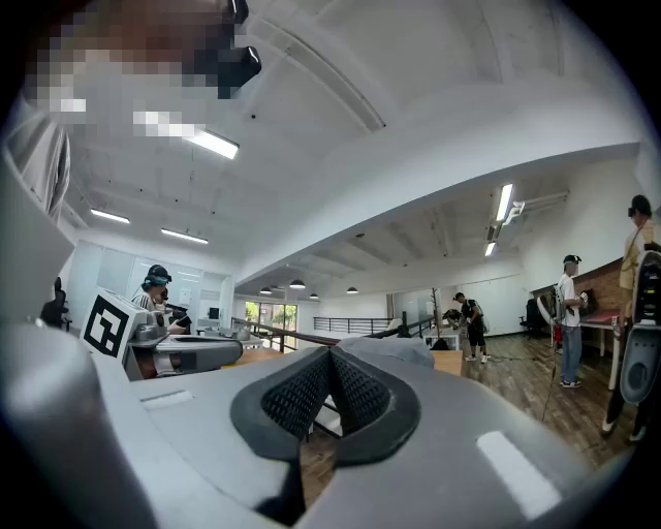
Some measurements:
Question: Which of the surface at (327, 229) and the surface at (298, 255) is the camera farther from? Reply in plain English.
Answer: The farther one is the surface at (298, 255).

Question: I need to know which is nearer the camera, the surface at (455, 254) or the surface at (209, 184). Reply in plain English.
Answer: The closer one is the surface at (209, 184).

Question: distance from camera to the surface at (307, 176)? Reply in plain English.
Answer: The camera is 9.2 ft from the surface at (307, 176).

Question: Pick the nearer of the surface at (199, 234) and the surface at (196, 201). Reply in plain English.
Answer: the surface at (196, 201)

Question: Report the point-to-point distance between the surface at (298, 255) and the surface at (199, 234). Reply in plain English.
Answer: That's roughly 15.8 ft.

